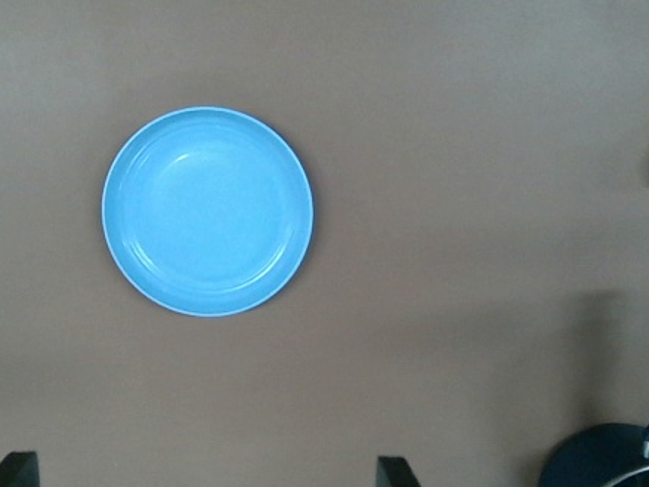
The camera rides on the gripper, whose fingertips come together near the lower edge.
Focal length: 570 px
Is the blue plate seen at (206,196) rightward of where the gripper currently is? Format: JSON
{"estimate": false}

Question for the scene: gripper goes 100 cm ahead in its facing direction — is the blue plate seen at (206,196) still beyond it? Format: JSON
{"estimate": false}

